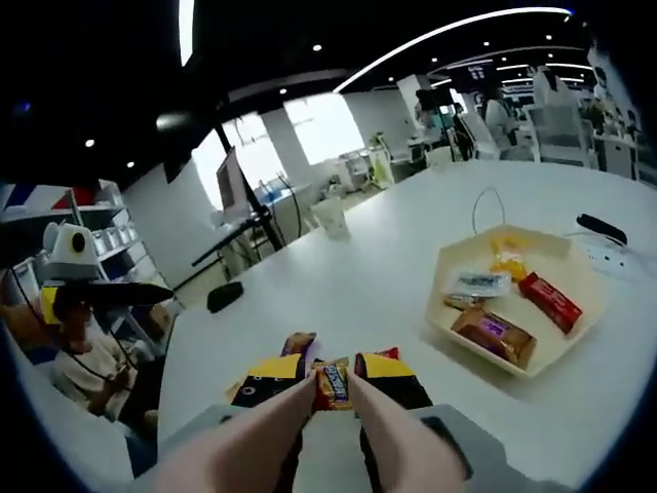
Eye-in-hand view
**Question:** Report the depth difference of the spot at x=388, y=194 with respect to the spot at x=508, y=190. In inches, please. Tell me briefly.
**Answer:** Around 12.1 inches deeper.

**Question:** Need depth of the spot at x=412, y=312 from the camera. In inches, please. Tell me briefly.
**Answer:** I'd say 8.9 inches.

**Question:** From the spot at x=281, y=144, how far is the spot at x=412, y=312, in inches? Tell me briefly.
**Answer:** I'd say 193.0 inches.

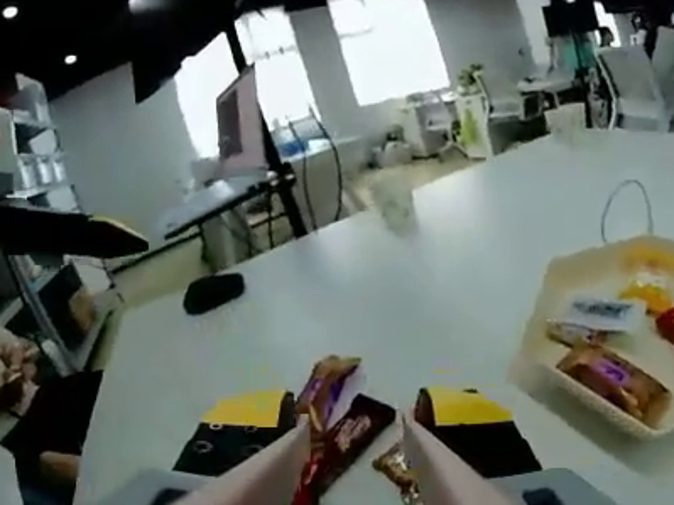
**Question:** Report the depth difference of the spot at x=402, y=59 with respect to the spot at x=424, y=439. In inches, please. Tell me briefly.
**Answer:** Around 179.4 inches deeper.

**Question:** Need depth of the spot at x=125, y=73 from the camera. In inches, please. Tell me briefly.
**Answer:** I'd say 137.8 inches.

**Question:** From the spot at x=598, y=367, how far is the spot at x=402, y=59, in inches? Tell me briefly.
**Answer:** I'd say 211.9 inches.

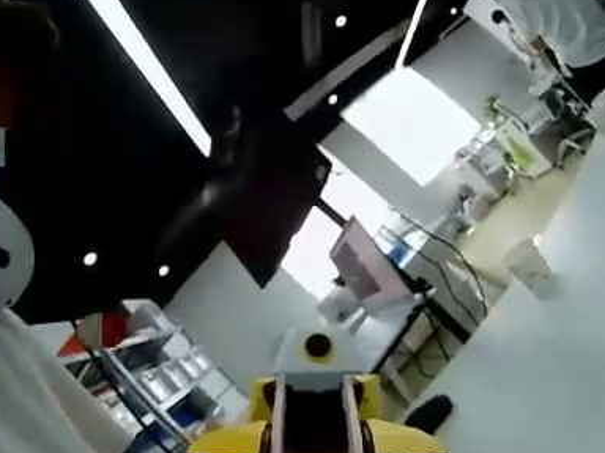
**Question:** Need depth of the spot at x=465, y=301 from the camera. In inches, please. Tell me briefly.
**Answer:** I'd say 84.5 inches.

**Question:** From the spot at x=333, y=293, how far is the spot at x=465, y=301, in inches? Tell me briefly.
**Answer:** I'd say 43.8 inches.

